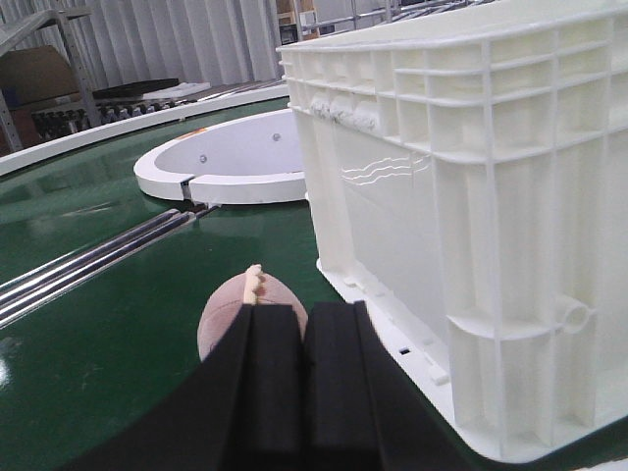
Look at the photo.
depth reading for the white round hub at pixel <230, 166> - 117.6 centimetres.
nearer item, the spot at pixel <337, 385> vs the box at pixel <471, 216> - The spot at pixel <337, 385>.
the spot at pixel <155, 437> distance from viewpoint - 7.0 centimetres.
